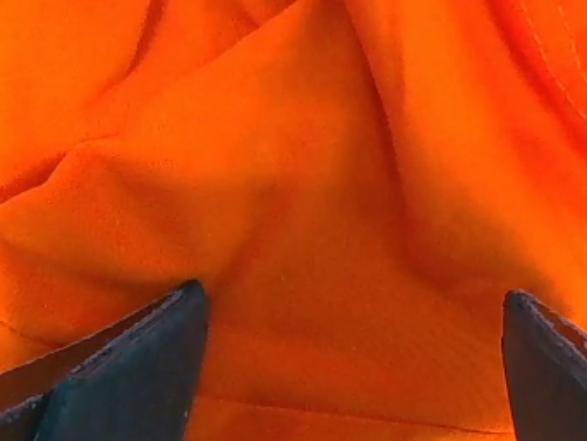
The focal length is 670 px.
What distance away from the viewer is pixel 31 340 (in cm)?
13.2

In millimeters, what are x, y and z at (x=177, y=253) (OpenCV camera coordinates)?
(-23, 6, 138)

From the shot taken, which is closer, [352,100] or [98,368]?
[98,368]

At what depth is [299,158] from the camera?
139mm

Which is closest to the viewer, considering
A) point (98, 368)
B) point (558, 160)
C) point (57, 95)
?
point (98, 368)

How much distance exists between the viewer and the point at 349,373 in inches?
5.93

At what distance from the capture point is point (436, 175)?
0.136 metres

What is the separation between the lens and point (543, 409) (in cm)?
10.8

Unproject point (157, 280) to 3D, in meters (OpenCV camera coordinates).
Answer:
(-0.027, 0.012, 0.138)

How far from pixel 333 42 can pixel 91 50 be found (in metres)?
0.045

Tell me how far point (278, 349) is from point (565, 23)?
0.304ft

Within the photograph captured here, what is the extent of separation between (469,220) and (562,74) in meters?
0.037

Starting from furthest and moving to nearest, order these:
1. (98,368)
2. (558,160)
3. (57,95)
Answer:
(558,160) → (57,95) → (98,368)

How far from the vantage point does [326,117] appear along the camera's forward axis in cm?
13.8

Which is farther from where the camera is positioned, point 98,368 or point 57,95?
point 57,95

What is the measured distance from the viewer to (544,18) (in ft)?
0.437

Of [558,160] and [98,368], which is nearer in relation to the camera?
[98,368]

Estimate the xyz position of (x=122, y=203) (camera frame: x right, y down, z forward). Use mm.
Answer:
(-31, -3, 130)

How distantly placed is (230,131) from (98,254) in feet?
0.112

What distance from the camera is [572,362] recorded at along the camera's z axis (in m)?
0.096

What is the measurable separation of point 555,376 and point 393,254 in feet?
0.176

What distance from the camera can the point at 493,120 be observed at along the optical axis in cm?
13.9
